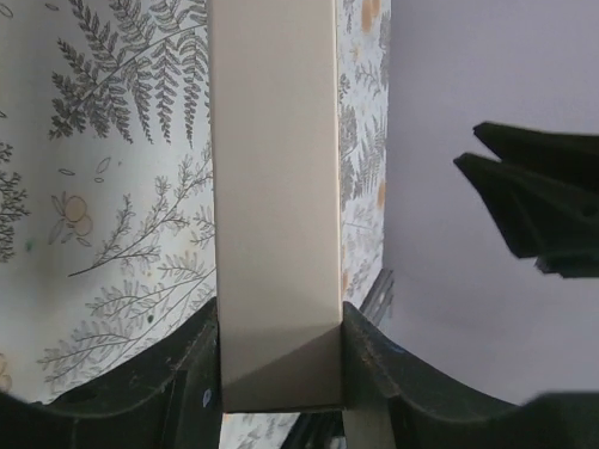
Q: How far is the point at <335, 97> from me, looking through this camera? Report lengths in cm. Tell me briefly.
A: The point at <335, 97> appears at a camera distance of 12.1 cm.
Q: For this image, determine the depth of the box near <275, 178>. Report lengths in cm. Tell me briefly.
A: The camera sees the box near <275, 178> at a depth of 11.9 cm.
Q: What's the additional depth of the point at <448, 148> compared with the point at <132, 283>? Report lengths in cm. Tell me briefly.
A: Relative to the point at <132, 283>, the point at <448, 148> is further back by 46.1 cm.
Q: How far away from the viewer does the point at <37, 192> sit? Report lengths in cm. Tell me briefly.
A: The estimated depth of the point at <37, 192> from the camera is 15.8 cm.
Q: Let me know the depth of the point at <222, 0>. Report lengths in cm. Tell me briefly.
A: The range from the camera to the point at <222, 0> is 11.8 cm.
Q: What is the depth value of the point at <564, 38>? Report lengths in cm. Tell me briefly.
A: Looking through the camera, the point at <564, 38> is about 57.5 cm away.
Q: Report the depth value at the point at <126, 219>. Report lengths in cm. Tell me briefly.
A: The camera sees the point at <126, 219> at a depth of 19.8 cm.
